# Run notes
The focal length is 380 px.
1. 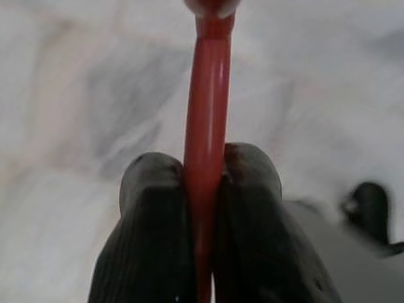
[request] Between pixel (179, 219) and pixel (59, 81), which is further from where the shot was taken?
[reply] pixel (59, 81)
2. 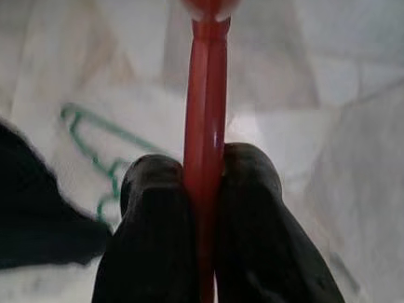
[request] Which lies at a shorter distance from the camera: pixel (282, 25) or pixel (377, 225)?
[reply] pixel (377, 225)
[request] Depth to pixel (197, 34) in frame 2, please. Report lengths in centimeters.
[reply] approx. 8.1 cm
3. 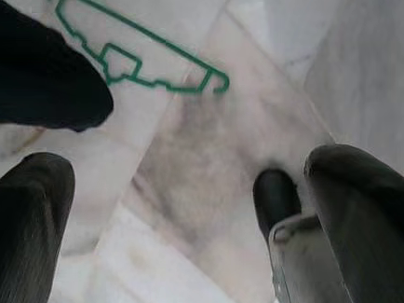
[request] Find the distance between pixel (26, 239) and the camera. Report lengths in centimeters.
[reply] approx. 6.4 cm
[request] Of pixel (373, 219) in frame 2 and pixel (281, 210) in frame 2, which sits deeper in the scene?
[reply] pixel (373, 219) in frame 2
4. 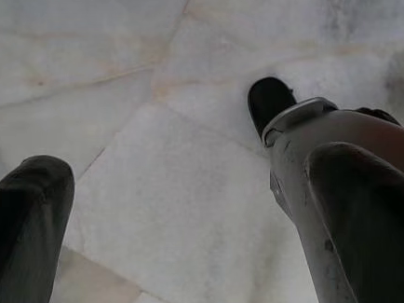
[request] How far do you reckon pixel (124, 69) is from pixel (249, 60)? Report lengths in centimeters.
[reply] approx. 20.3 cm
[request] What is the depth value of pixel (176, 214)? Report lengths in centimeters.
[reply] approx. 64.3 cm
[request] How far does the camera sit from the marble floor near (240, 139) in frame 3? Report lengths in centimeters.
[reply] approx. 62.7 cm
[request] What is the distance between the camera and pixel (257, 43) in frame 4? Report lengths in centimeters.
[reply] approx. 59.4 cm
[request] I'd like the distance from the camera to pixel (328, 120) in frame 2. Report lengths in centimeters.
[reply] approx. 68.3 cm
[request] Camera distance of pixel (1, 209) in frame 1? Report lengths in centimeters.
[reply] approx. 61.8 cm
